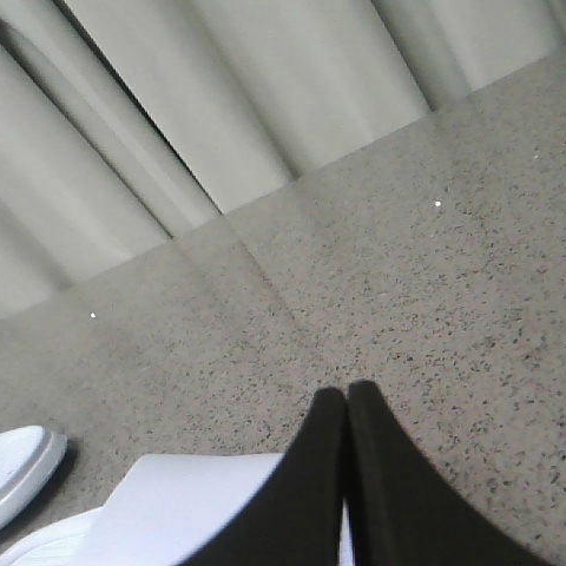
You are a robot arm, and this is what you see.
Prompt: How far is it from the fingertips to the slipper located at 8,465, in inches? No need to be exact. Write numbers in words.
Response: Fourteen inches

